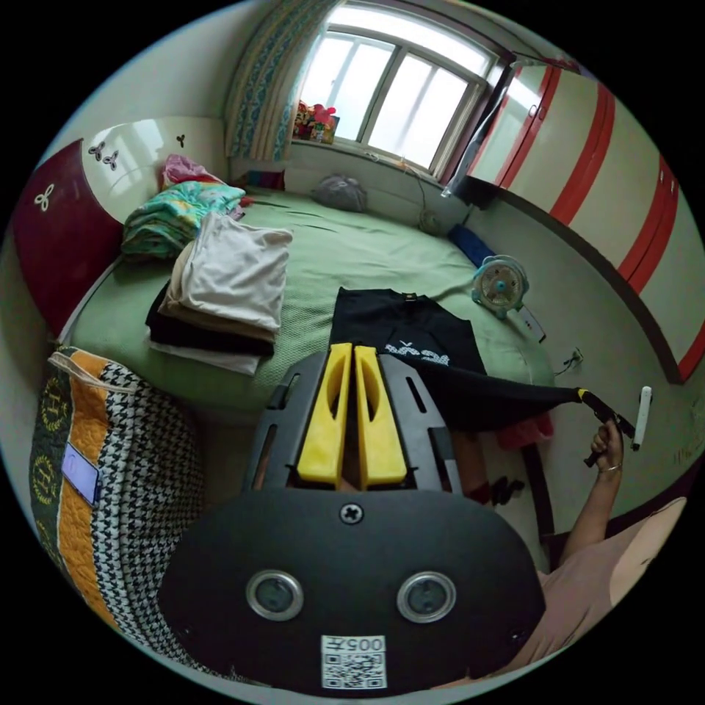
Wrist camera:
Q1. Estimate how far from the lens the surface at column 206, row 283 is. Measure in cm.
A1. approx. 43.4 cm

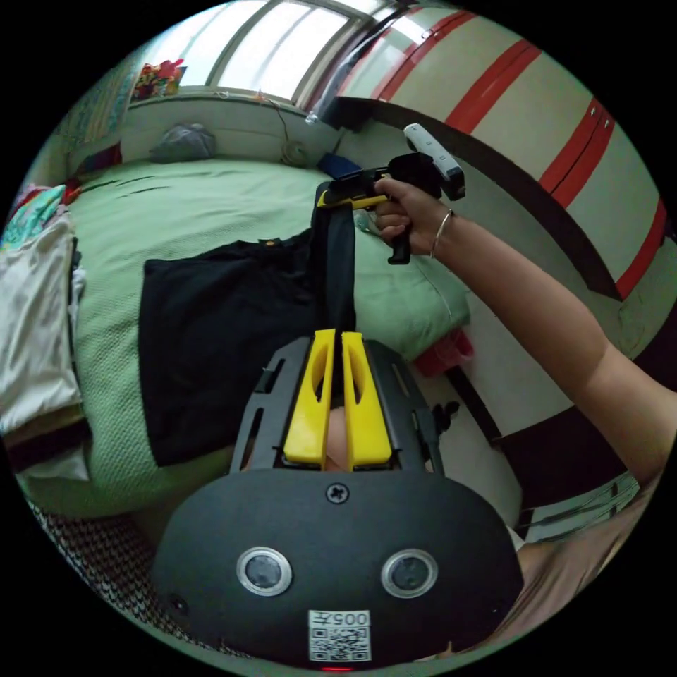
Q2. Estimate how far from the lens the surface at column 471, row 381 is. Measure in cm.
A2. approx. 153.8 cm

